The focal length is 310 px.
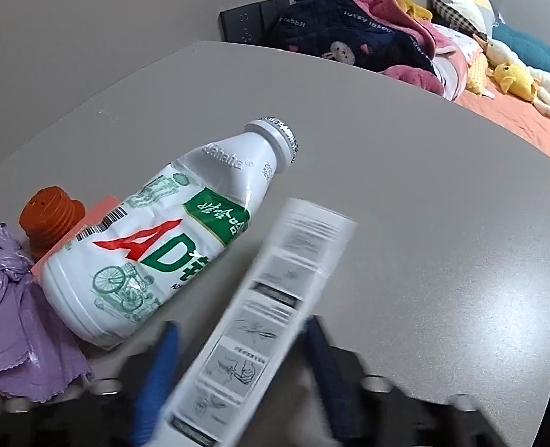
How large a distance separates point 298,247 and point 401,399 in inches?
2.68

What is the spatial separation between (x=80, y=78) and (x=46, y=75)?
4.5 centimetres

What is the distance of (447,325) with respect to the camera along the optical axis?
0.121 meters

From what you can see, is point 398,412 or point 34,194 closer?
point 398,412

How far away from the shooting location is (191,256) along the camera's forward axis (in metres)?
0.116

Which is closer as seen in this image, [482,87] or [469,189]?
[469,189]

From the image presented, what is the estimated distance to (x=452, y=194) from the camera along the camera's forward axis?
0.173m

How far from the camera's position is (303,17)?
1.416ft

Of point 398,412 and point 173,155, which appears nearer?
point 398,412

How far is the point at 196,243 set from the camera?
0.119m

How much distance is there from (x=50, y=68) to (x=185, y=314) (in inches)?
13.00

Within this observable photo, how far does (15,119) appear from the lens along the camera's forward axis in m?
0.245

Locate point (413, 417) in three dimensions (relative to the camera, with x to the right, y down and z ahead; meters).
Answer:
(0.036, 0.047, 0.061)

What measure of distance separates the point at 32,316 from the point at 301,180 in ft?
0.538

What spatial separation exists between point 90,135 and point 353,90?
0.819 feet

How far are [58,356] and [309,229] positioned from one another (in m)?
0.122

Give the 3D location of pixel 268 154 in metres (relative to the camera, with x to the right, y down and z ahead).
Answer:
(-0.003, -0.034, 0.152)

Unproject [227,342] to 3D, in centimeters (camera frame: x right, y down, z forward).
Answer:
(-1.6, 3.9, 9.7)

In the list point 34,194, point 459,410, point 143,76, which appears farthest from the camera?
point 143,76

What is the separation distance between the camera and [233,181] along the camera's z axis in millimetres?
137

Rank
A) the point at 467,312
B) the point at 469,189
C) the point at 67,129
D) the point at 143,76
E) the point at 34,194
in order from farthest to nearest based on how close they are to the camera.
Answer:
the point at 143,76, the point at 67,129, the point at 34,194, the point at 469,189, the point at 467,312

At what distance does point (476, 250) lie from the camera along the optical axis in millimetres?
146

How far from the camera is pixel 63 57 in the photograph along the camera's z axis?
0.850ft
